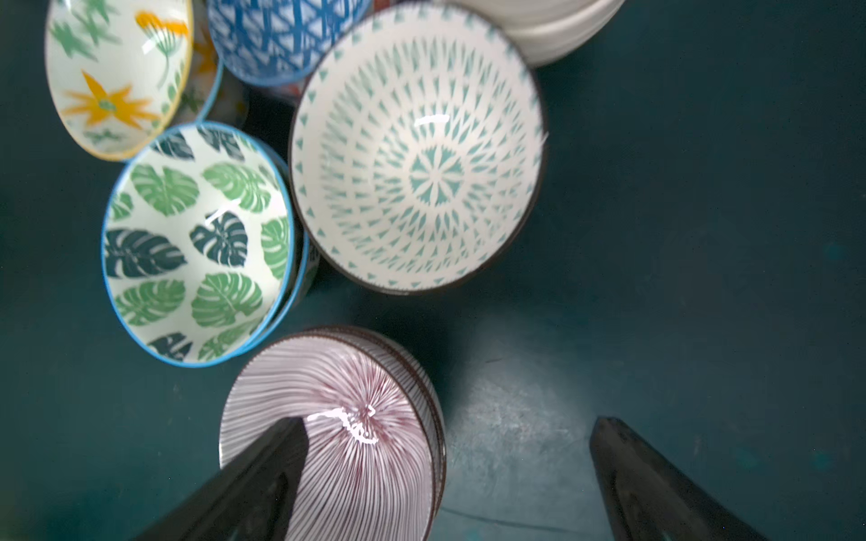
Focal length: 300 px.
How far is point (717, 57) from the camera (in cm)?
17.8
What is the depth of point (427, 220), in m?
0.185
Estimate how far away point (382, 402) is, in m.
0.165
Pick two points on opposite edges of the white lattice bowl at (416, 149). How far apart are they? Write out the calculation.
True size ≈ 12.2 cm
Edges: (291, 137), (542, 160)
Size in pixels = √((542 - 291)² + (160 - 137)²) = 252 px
